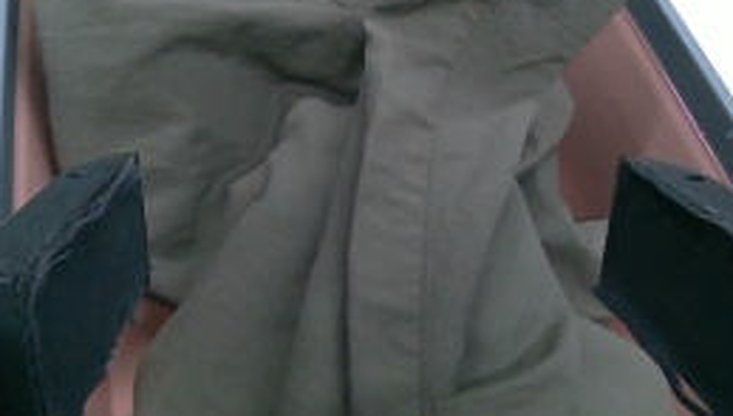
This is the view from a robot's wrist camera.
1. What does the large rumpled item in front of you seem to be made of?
It seems to be made of woven fabric.
2. Camera-wise, pixel <15, 414> or pixel <168, 369>, which is closer?
pixel <15, 414>
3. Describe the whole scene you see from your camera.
A rumpled olive-green garment fills most of the view, with folds and a stitched seam running down it. It lies on a reddish-brown surface with dark edging at the sides. Two black gripper fingers with worn, frayed edges reach in from the left and right.
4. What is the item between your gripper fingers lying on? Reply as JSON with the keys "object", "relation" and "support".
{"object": "olive-green garment", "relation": "on", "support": "reddish-brown surface"}
5. Would you say the crumpled olive-green garment located at <363, 233> lies more than 0.3 m from where the camera is? Reply YES or NO.
NO
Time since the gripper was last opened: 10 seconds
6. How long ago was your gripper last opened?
10 seconds ago
